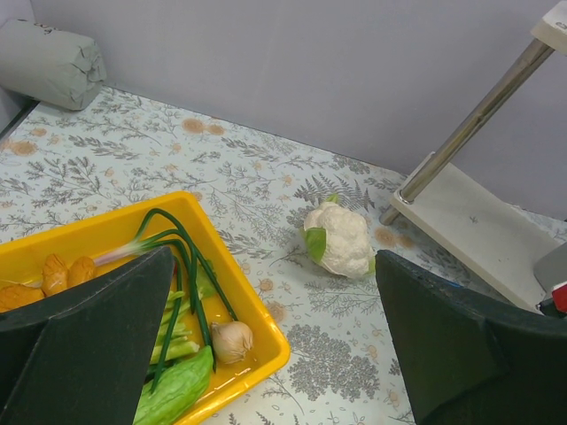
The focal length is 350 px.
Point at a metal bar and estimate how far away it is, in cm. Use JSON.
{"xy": [538, 50], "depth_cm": 36.6}
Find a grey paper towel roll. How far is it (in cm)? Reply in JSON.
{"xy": [51, 65], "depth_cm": 48.8}
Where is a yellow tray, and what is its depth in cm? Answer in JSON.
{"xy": [93, 236], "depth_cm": 39.3}
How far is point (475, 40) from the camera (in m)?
0.528
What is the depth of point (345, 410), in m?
0.404
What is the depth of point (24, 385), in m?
0.064
